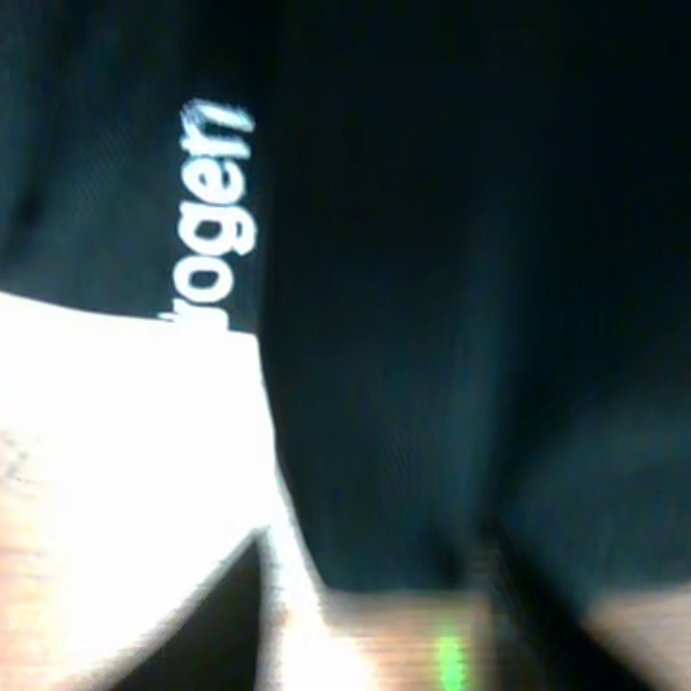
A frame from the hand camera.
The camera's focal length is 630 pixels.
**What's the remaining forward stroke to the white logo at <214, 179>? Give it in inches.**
1.1 in

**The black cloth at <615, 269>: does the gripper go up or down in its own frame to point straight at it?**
up

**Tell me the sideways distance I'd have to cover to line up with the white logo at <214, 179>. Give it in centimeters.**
left: 2.5 cm

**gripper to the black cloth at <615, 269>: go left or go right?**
right

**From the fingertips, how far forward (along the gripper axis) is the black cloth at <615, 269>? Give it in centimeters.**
4.2 cm

